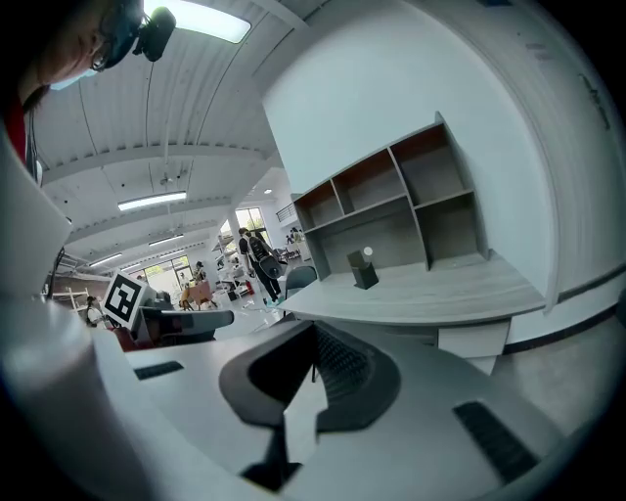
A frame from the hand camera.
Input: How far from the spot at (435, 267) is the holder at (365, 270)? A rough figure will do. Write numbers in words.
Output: One foot.
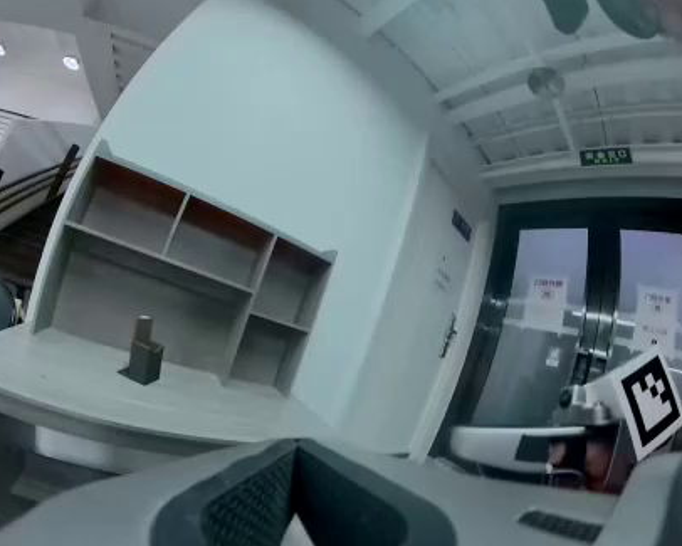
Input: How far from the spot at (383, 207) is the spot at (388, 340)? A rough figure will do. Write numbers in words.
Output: Two feet.
